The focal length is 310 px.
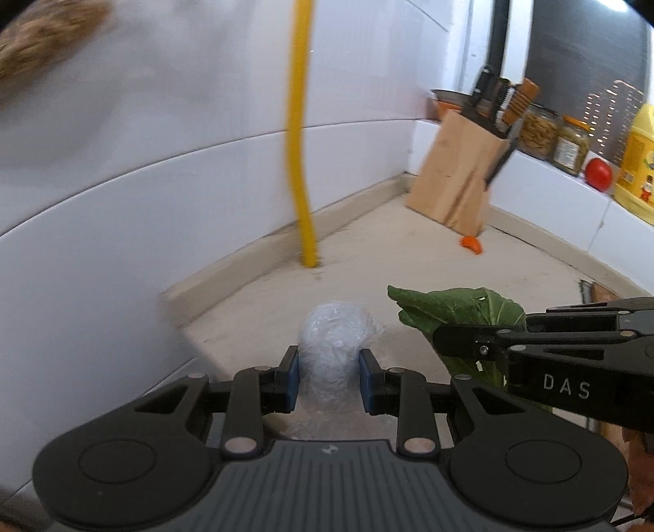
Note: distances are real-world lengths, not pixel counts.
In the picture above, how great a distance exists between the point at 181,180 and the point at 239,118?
8.4 centimetres

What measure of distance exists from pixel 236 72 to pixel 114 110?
0.399ft

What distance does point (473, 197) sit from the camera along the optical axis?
479 mm

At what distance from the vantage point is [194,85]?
0.20m

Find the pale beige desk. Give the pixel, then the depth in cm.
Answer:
(408, 262), 43.6 cm

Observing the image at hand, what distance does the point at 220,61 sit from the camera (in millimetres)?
206

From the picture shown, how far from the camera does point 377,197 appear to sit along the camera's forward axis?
55.9 centimetres

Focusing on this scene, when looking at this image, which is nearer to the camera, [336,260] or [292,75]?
[292,75]

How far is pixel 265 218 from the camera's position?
14.25 inches

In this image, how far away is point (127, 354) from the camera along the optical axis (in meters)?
0.27

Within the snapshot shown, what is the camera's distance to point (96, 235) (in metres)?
0.19

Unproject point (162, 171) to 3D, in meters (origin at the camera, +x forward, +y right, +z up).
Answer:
(0.222, -0.144, 0.096)

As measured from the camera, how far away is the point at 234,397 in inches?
3.19

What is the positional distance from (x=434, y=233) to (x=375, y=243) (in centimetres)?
12.8

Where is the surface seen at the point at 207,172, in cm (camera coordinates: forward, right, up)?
(26.3, -11.7, 10.6)

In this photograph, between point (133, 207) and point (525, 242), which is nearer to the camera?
point (133, 207)

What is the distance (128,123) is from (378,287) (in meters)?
0.33

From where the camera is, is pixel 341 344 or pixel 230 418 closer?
pixel 230 418
